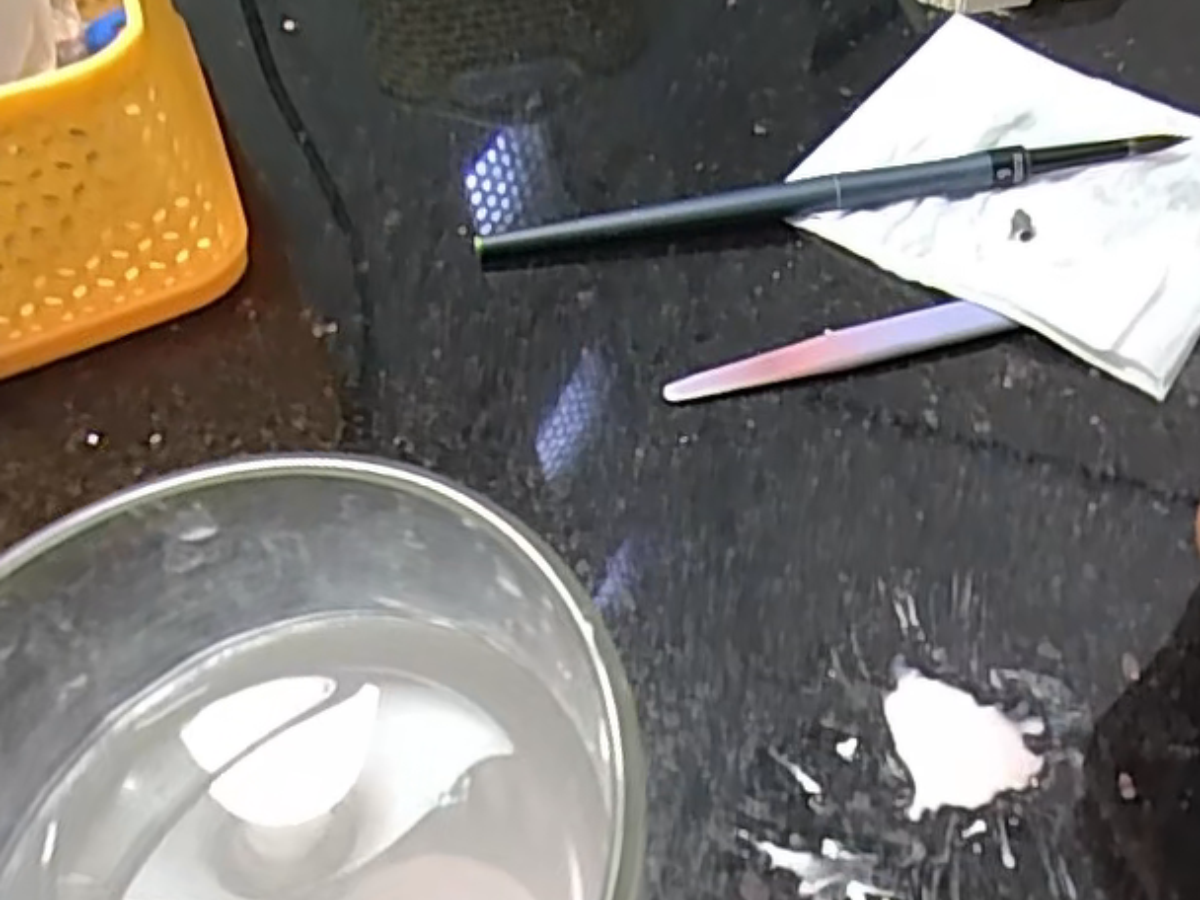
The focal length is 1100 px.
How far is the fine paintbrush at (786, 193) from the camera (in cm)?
25.8
